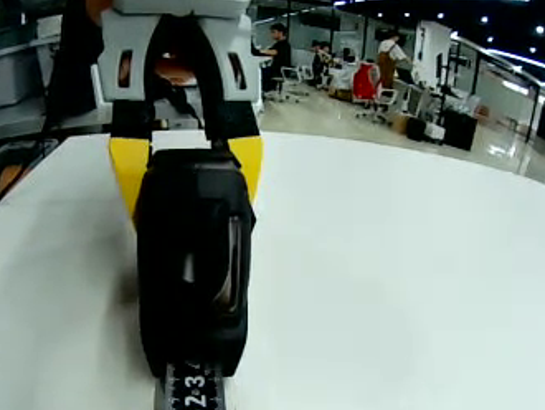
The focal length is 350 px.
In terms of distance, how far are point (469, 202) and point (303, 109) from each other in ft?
13.415

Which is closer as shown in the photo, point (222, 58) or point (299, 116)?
point (222, 58)

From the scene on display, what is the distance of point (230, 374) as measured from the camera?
136 millimetres

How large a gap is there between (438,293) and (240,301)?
6.49 inches

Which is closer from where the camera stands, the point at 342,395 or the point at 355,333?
the point at 342,395

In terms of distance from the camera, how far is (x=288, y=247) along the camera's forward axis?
250mm

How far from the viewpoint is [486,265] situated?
274mm

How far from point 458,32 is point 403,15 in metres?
1.017

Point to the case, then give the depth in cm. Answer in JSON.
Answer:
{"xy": [192, 253], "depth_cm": 12.3}

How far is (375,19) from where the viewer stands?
5534 millimetres

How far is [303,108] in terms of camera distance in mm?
4453

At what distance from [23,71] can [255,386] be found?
1.439m

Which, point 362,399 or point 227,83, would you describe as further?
point 227,83

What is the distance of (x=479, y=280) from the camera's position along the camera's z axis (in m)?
0.250

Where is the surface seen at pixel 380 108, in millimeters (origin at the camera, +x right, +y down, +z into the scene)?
(1568, -1395, 4707)

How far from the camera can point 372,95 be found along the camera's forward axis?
4748 mm

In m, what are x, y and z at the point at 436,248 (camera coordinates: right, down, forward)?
(0.147, 0.032, 0.284)

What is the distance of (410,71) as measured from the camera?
4873mm
